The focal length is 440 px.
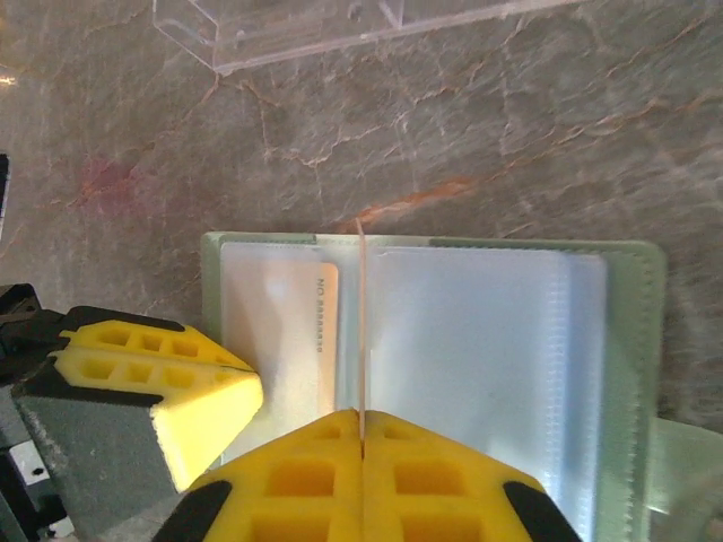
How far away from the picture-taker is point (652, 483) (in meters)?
0.104

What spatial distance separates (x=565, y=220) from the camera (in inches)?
4.65

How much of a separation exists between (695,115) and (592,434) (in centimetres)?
8.1

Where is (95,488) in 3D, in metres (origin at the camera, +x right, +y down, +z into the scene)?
(-0.082, 0.067, 0.132)

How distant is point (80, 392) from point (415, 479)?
0.337 feet

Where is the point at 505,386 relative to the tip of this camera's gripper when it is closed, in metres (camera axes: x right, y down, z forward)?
(0.037, -0.003, 0.026)

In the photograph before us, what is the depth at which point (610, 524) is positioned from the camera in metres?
0.108

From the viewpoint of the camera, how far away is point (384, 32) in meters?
0.152

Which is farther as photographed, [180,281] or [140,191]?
[140,191]

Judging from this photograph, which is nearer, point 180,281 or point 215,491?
point 215,491

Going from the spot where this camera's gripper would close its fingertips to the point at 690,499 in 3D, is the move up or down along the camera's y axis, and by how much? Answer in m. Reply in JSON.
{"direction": "down", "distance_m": 0.018}

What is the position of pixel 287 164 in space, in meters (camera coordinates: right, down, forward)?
(-0.031, -0.041, 0.174)

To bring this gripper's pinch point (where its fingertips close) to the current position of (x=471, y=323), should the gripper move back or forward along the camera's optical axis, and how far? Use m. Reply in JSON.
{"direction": "forward", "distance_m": 0.032}

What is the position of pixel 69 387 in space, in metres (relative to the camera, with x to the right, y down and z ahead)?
(-0.084, 0.034, 0.124)

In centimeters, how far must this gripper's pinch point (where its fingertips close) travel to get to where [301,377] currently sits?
6.5

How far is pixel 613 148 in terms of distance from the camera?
0.112 m

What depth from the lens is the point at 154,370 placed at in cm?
14.1

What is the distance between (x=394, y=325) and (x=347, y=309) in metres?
0.018

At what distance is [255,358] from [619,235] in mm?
127

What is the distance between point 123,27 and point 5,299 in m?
0.171

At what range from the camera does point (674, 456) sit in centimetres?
10.2

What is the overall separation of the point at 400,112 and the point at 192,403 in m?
0.115

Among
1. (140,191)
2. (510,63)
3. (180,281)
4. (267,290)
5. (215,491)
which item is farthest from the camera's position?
(140,191)

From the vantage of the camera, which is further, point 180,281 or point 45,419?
point 180,281

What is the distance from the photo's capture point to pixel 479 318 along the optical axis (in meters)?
0.124

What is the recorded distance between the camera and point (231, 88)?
0.642 ft

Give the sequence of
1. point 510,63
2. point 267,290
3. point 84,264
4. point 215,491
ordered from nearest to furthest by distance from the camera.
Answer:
1. point 215,491
2. point 510,63
3. point 267,290
4. point 84,264
